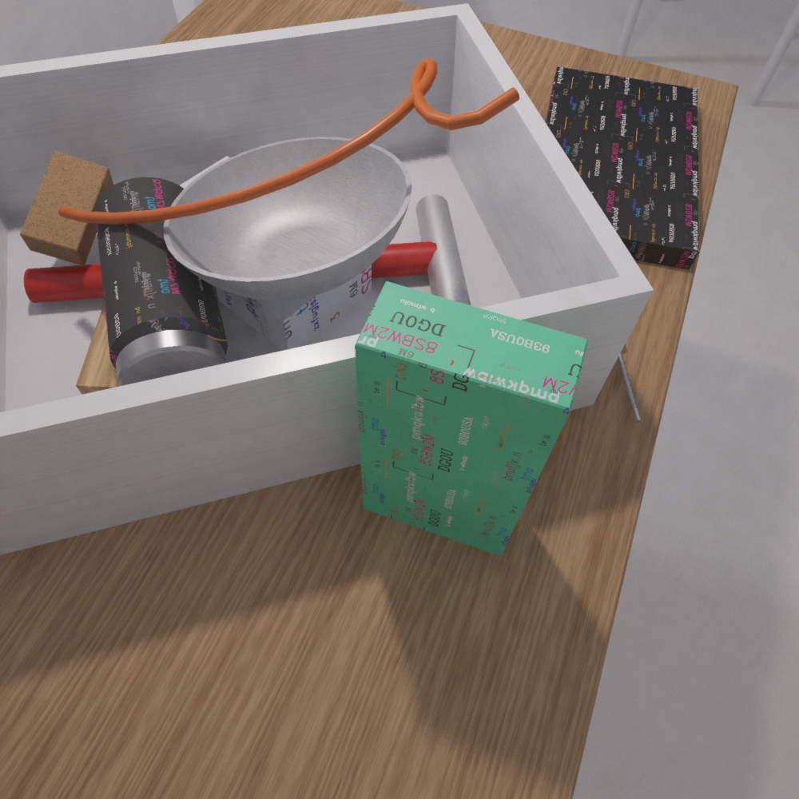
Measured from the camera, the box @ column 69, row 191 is 46.2 cm away.
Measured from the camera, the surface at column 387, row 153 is 41.4 cm away.
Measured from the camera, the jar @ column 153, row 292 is 37.4 cm away.
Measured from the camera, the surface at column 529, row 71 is 66.9 cm away.
